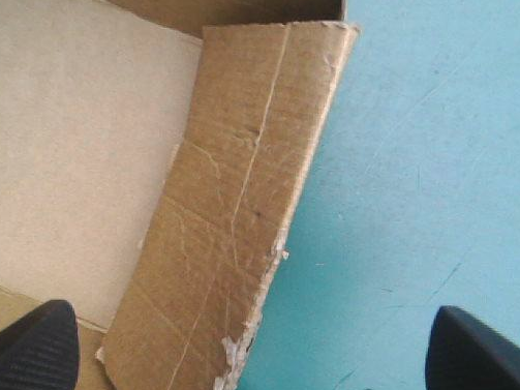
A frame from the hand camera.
* **forward TCP travel left to the box at x=119, y=132:** 0.179m.
* **the box at x=119, y=132 horizontal side vs hand:** Left.
